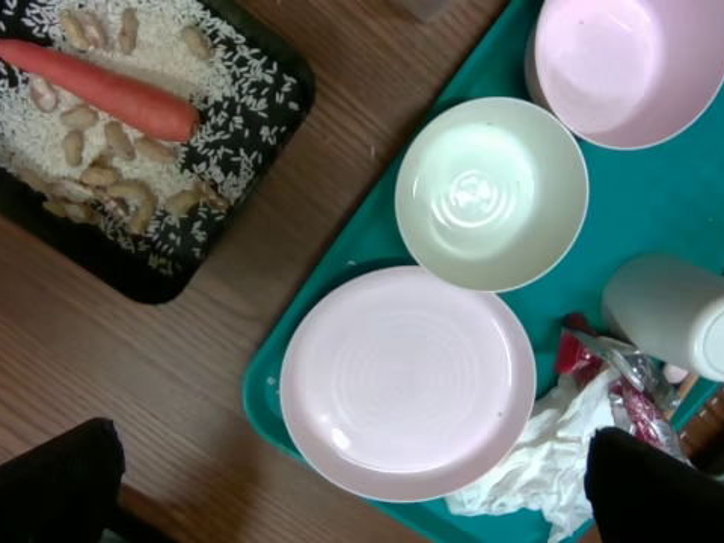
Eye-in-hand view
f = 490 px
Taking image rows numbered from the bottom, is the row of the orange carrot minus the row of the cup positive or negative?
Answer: positive
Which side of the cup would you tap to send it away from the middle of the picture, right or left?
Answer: left
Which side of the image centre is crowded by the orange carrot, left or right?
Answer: left
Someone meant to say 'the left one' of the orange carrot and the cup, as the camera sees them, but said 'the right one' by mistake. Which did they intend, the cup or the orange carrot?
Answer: the orange carrot
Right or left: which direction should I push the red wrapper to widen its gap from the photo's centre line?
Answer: right
